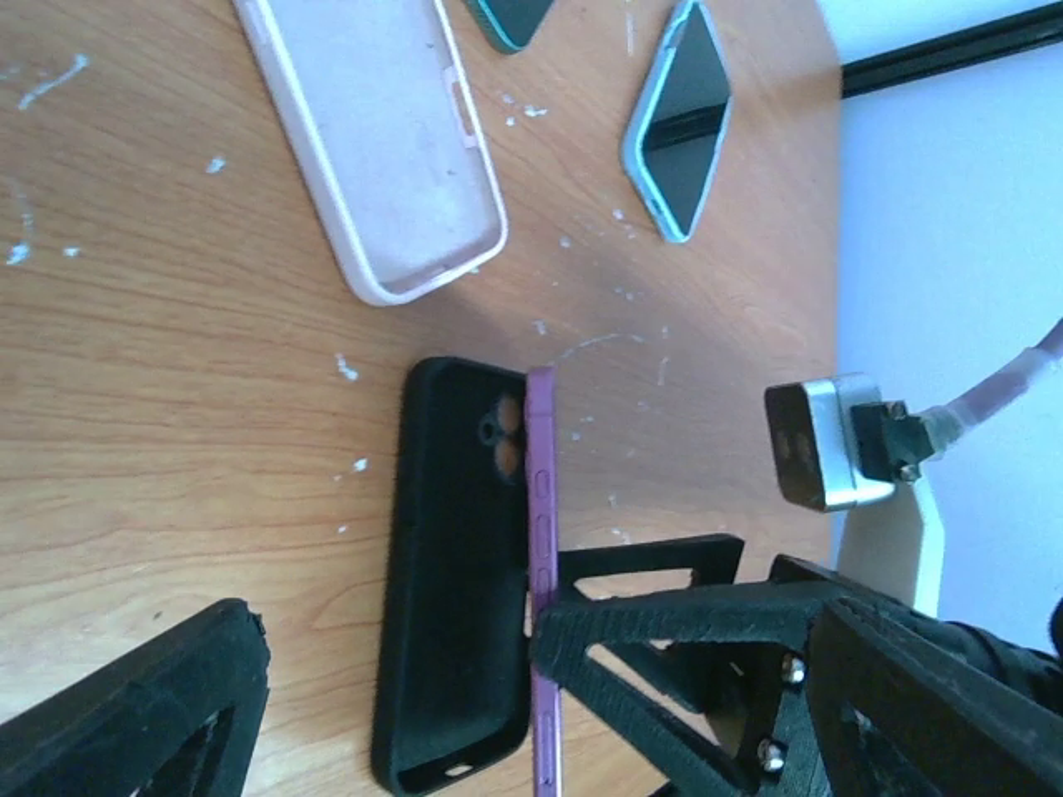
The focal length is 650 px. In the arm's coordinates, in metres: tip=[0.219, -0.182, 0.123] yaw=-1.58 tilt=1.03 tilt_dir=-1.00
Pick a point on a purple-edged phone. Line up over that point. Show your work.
Purple-edged phone: at (540, 457)
Where the gripper would land: (164, 553)
Gap right in the picture ≈ 0.071 m
Gap up in the picture ≈ 0.024 m
Picture right, in the arm's axes = (cos(yaw), sin(yaw)) = (cos(-1.58), sin(-1.58)) = (-0.009, -1.000)
Picture up, in the arm's axes = (-sin(yaw), cos(yaw)) = (1.000, -0.009)
Move = gap right · picture right + gap up · picture up = 0.071 · (-0.009, -1.000) + 0.024 · (1.000, -0.009) = (0.023, -0.071) m
Target = tip + move = (0.219, -0.182) + (0.023, -0.071) = (0.242, -0.253) m
Length of the move = √(0.023² + (-0.071)²) = 0.075 m
Lined up before moving (within 0.02 m)? 0.075 ≥ 0.02, so no
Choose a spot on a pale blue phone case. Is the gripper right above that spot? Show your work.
Pale blue phone case: at (633, 158)
Where the gripper would land: (164, 553)
Gap right in the picture ≈ 0.224 m
Gap up in the picture ≈ 0.176 m
Picture right, in the arm's axes = (cos(yaw), sin(yaw)) = (cos(-1.58), sin(-1.58)) = (-0.009, -1.000)
Picture up, in the arm's axes = (-sin(yaw), cos(yaw)) = (1.000, -0.009)
Move = gap right · picture right + gap up · picture up = 0.224 · (-0.009, -1.000) + 0.176 · (1.000, -0.009) = (0.174, -0.226) m
Target = tip + move = (0.219, -0.182) + (0.174, -0.226) = (0.393, -0.408) m
Length of the move = √(0.174² + (-0.226)²) = 0.285 m
Lined up (within 0.02 m)? 0.285 ≥ 0.02, so no
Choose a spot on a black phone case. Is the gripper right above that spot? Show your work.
Black phone case: at (452, 714)
Where the gripper would land: (164, 553)
Gap right in the picture ≈ 0.099 m
Gap up in the picture ≈ -0.071 m
Picture right, in the arm's axes = (cos(yaw), sin(yaw)) = (cos(-1.58), sin(-1.58)) = (-0.009, -1.000)
Picture up, in the arm's axes = (-sin(yaw), cos(yaw)) = (1.000, -0.009)
Move = gap right · picture right + gap up · picture up = 0.099 · (-0.009, -1.000) + (-0.071) · (1.000, -0.009) = (-0.072, -0.098) m
Target = tip + move = (0.219, -0.182) + (-0.072, -0.098) = (0.147, -0.280) m
Length of the move = √((-0.072)² + (-0.098)²) = 0.122 m
Lined up (within 0.02 m)? 0.122 ≥ 0.02, so no
